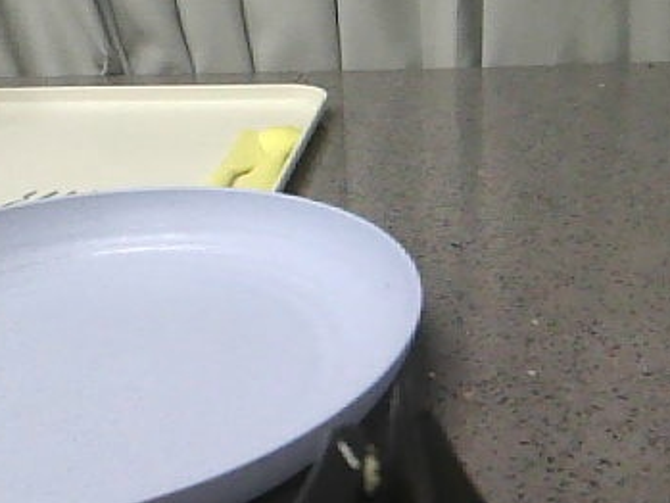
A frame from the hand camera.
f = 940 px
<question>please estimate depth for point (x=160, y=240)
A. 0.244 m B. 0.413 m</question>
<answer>B</answer>
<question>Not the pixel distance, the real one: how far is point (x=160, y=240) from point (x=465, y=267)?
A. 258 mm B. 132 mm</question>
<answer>B</answer>
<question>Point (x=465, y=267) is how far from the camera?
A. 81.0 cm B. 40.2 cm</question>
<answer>B</answer>
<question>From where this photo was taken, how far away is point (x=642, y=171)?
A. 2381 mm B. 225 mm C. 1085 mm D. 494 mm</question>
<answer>D</answer>
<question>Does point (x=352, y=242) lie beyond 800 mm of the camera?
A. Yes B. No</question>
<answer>B</answer>
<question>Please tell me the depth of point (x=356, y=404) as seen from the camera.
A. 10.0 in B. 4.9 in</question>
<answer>A</answer>
